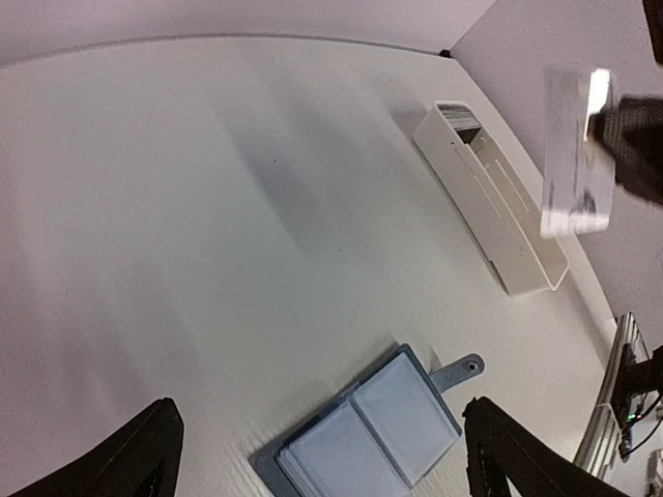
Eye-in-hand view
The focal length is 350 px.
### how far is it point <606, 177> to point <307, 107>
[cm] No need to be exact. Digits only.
31

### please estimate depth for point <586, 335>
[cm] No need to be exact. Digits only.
47

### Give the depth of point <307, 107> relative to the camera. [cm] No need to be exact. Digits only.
37

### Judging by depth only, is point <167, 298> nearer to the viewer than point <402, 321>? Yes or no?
Yes.

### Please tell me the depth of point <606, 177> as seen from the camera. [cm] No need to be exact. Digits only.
15

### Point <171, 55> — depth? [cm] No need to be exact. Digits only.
32

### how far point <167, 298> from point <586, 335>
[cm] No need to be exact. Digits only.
62

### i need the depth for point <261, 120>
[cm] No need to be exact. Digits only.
33

